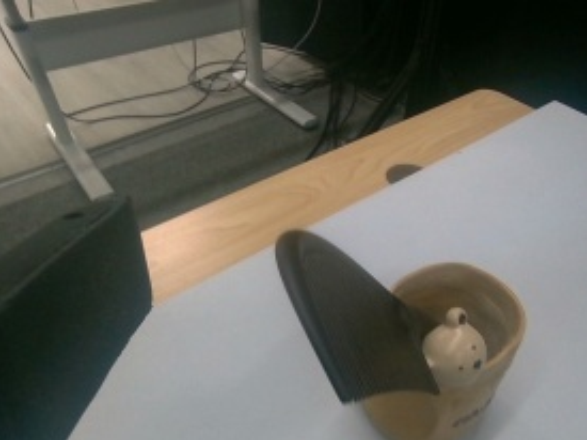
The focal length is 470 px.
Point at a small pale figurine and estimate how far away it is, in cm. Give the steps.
Position in the image: (453, 342)
Edges: (442, 325), (471, 384)
Span in pixels = √((471 − 442)² + (384 − 325)²) = 66 px
True span ≈ 2.7 cm
Depth = focal length × true span ÷ span in pixels = 470 × 2.7 ÷ 66 = 19.2 cm
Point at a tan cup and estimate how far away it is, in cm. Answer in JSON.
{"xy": [421, 421], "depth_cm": 23.6}
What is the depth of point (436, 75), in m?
1.493
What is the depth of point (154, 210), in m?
1.315
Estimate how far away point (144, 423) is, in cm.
26.3
